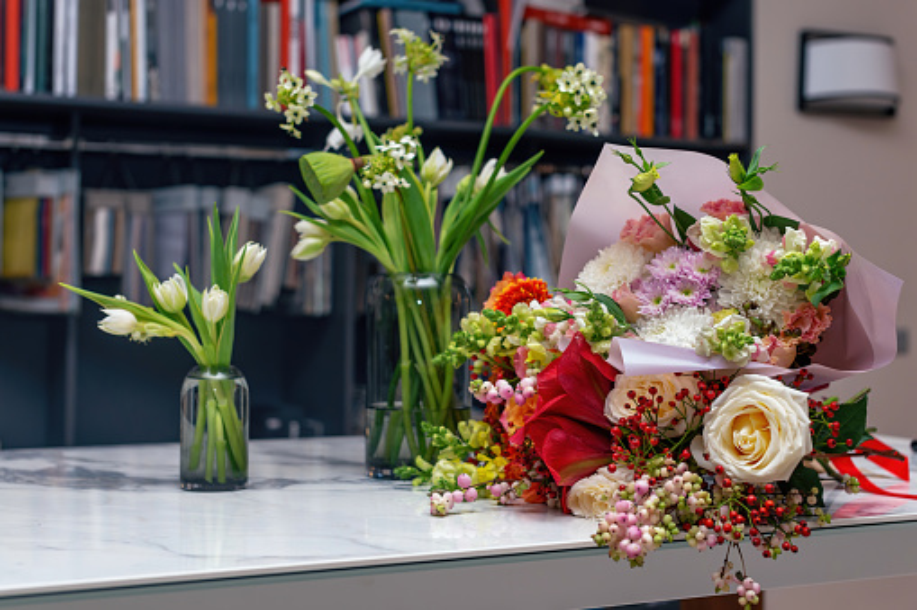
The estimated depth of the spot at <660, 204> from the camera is 1.48 meters.
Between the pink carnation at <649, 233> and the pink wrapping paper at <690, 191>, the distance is 0.06 meters.
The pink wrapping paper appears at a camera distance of 1.51 meters.
